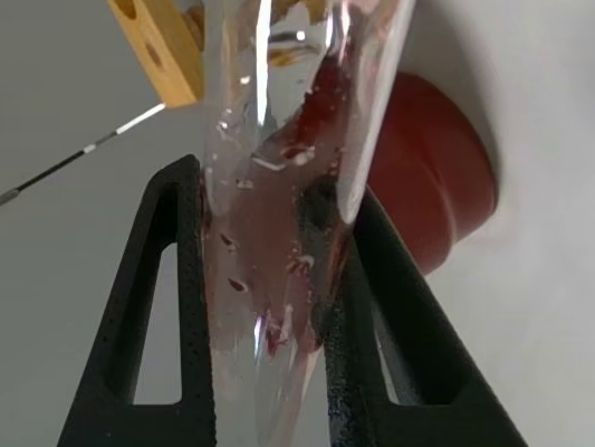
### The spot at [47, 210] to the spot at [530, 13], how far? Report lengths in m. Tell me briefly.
As the crow flies, the spot at [47, 210] to the spot at [530, 13] is 0.300m.

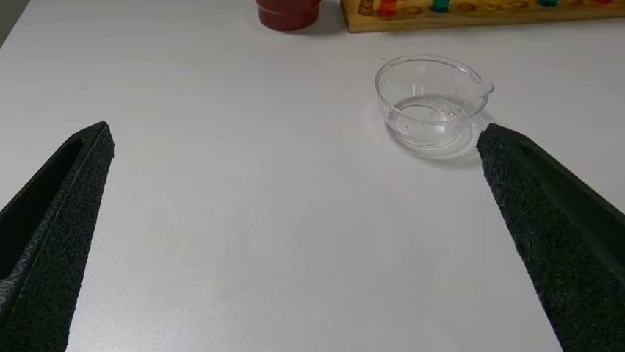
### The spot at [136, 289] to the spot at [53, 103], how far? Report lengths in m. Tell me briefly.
As the crow flies, the spot at [136, 289] to the spot at [53, 103] is 0.227m.

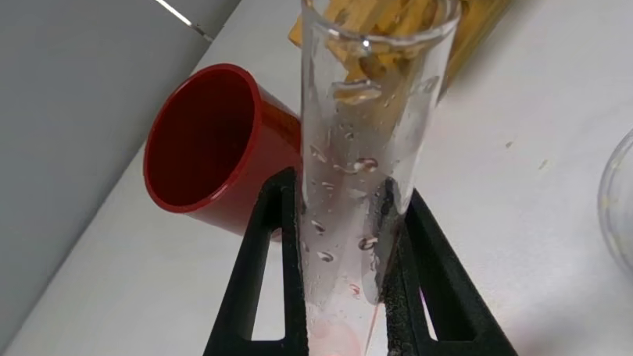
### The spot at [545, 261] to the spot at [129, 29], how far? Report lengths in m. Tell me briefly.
As the crow flies, the spot at [545, 261] to the spot at [129, 29] is 0.334m.

